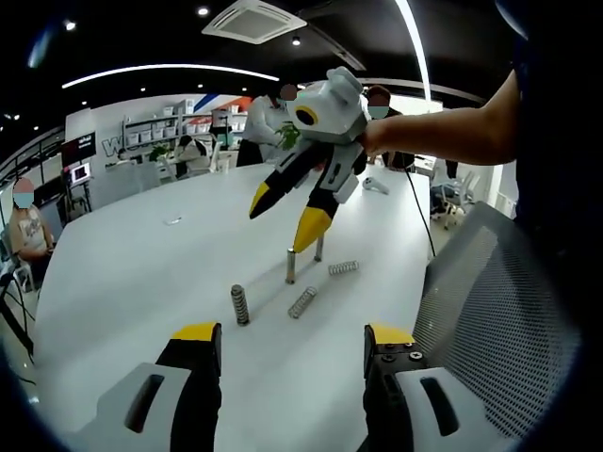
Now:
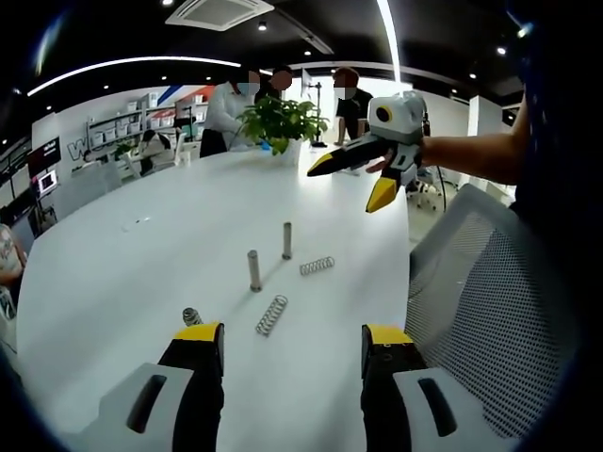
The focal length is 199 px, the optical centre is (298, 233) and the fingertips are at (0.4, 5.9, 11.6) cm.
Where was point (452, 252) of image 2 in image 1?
[465, 264]
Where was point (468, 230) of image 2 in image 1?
[478, 244]
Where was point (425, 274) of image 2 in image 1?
[438, 282]
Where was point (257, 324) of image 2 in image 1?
[289, 309]
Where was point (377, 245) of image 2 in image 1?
[398, 254]
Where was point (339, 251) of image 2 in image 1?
[364, 257]
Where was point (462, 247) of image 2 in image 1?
[473, 259]
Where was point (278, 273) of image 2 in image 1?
[309, 271]
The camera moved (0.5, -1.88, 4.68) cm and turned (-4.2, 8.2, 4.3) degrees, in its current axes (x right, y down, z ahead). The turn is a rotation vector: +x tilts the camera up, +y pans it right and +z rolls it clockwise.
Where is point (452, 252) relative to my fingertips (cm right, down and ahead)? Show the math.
Match in image 1: (465, 264)
Lens distortion: too large to triangulate
Depth ~ 22.7 cm
Right of the camera ~ 22.7 cm
Down from the camera ~ 2.8 cm
From the fingertips = (right, down, depth) - fingertips = (22.7, 2.8, 22.7) - (0.4, 5.9, 11.6) = (22.3, -3.1, 11.1) cm
Between the fingers? no
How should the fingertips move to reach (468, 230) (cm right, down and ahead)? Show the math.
Match in image 1: (478, 244)
Lens distortion: too large to triangulate
Depth ~ 20.9 cm
Right of the camera ~ 24.6 cm
Down from the camera ~ -0.5 cm
From the fingertips = (right, down, depth) - fingertips = (24.6, -0.5, 20.9) - (0.4, 5.9, 11.6) = (24.2, -6.4, 9.3) cm
Between the fingers? no
